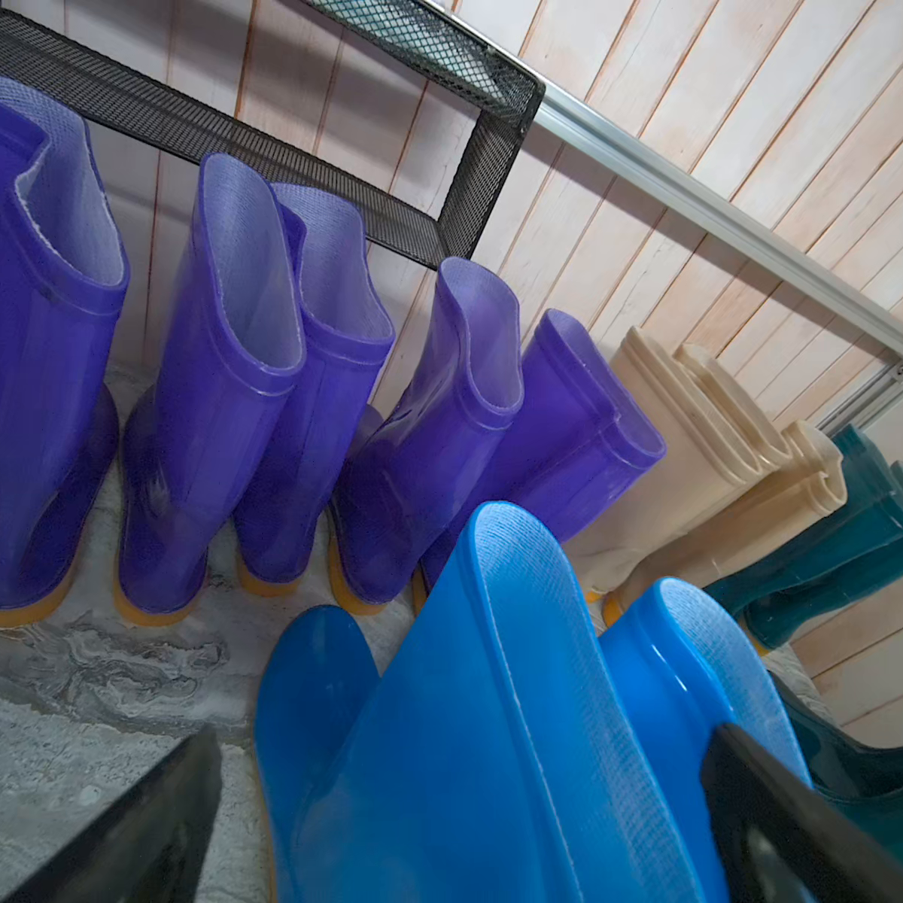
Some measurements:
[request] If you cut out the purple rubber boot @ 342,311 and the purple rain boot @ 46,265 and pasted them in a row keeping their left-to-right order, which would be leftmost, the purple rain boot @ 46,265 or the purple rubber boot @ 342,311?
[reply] the purple rain boot
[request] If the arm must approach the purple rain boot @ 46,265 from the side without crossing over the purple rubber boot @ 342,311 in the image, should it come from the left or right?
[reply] left
